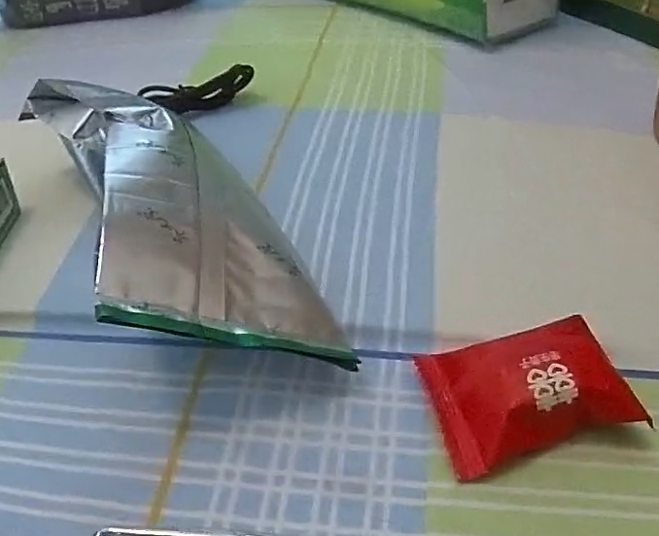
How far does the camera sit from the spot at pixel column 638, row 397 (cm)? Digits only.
22.6
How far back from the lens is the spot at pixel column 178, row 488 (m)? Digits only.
0.199
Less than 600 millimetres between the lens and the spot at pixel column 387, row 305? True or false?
True
